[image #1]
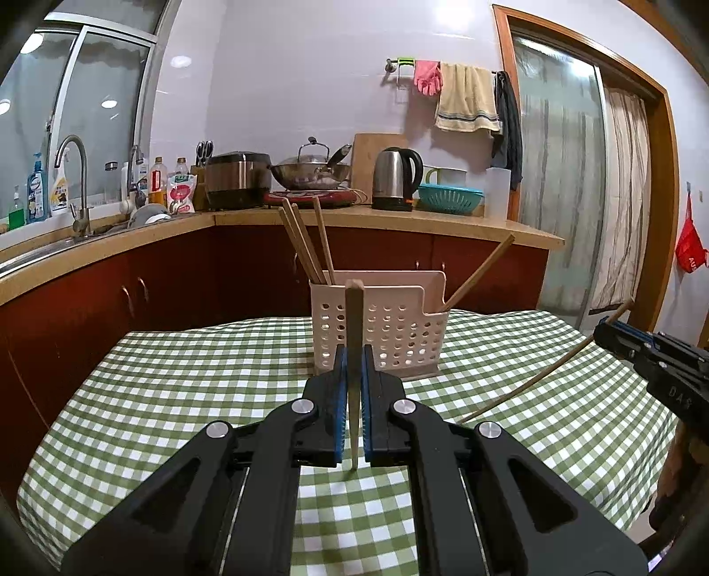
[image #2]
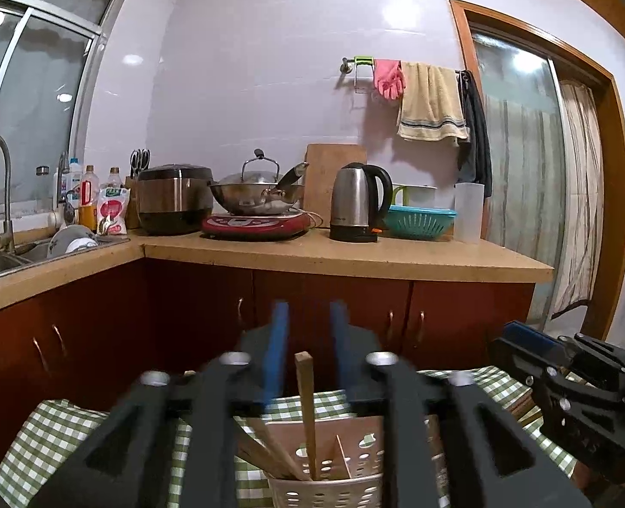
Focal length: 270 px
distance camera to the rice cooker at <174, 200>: 76.4cm
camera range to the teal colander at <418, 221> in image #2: 79.9cm
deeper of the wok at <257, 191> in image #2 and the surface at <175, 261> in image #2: the wok at <257, 191> in image #2
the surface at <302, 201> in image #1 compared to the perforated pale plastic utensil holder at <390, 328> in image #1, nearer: the perforated pale plastic utensil holder at <390, 328> in image #1
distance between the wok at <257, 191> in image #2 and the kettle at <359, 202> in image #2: 29.8cm
